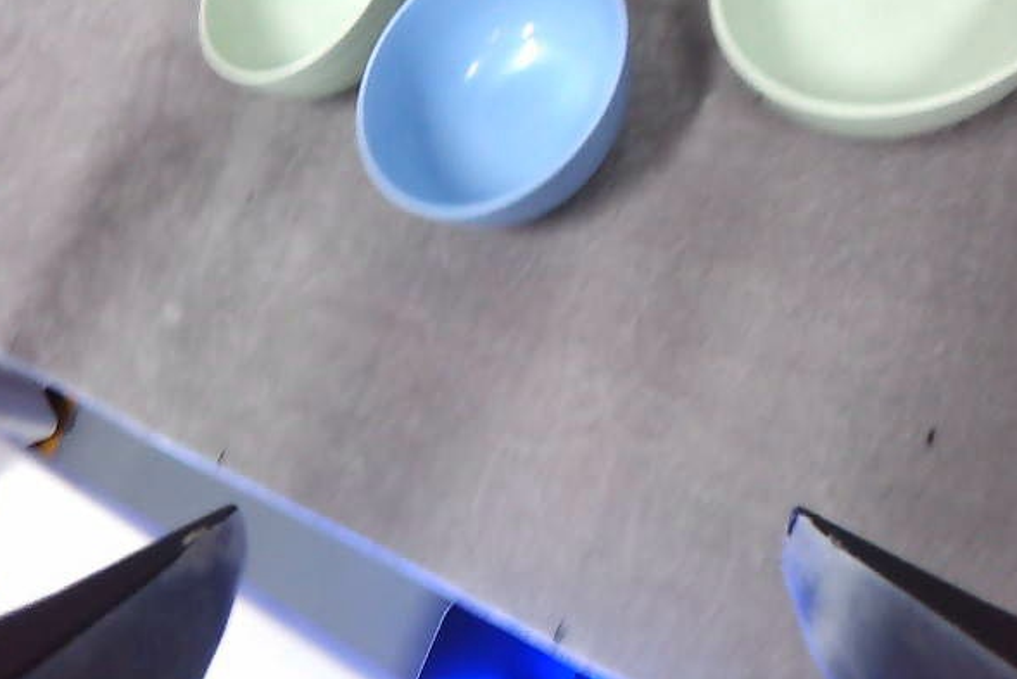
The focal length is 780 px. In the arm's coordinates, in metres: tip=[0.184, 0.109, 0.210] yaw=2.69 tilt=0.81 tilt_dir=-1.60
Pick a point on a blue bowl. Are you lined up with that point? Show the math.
Blue bowl: at (492, 87)
Where the gripper would land if it went straight down: (730, 625)
Error right in the picture ~ -0.097 m
Error up in the picture ~ 0.271 m
Picture right, in the arm's axes = (cos(yaw), sin(yaw)) = (cos(2.69), sin(2.69)) = (-0.900, 0.436)
Picture up, in the arm's axes = (-sin(yaw), cos(yaw)) = (-0.436, -0.900)
Move = error right * picture right + error up * picture up = -0.097 * (-0.900, 0.436) + 0.271 * (-0.436, -0.900) = (-0.031, -0.286) m
Goal = tip + move = (0.184, 0.109) + (-0.031, -0.286) = (0.153, -0.177) m
Length of the move = sqrt((-0.031)**2 + (-0.286)**2) = 0.288 m
Lined up (within 0.02 m)? 0.288 >= 0.02, so no
